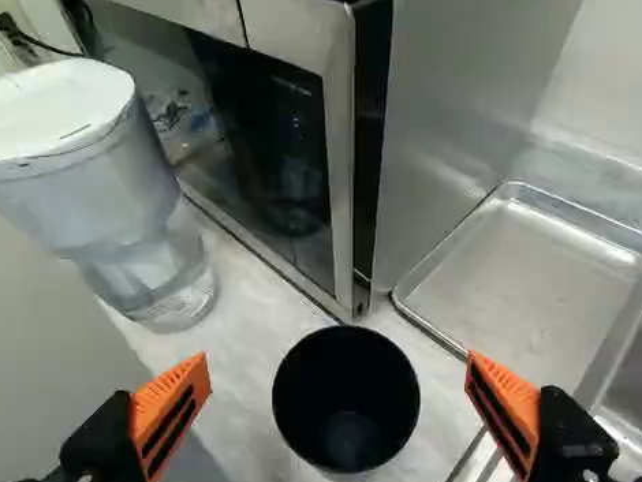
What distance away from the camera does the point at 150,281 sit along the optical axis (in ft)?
1.192

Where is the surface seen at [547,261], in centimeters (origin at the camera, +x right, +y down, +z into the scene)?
(31.8, 2.9, 44.4)

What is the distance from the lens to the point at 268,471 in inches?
11.84

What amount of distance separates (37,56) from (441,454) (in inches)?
31.52

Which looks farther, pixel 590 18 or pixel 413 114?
pixel 590 18

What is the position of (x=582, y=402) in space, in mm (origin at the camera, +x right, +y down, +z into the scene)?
(264, 162, 296)

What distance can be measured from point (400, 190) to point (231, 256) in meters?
0.311

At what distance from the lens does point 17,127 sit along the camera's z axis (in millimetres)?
259

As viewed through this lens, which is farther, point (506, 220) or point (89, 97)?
point (506, 220)

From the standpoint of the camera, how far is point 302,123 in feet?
0.763

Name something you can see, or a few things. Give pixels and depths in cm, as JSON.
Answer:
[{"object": "microwave", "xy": [473, 82], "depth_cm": 27.4}, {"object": "counter", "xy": [247, 335], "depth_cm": 40.8}, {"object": "tray", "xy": [541, 280], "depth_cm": 42.2}]

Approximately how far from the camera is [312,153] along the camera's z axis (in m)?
0.243

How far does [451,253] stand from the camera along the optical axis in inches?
18.12

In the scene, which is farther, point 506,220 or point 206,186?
point 506,220

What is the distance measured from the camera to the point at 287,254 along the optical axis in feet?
1.274

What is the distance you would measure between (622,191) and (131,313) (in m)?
0.676

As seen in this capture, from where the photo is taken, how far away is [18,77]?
32.8 centimetres

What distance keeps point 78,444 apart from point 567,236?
584mm
